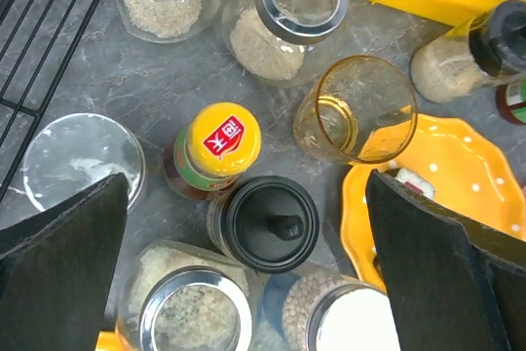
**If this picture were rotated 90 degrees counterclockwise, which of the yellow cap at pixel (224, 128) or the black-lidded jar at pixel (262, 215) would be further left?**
the yellow cap

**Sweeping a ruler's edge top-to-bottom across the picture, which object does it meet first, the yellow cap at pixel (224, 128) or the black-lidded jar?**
the yellow cap

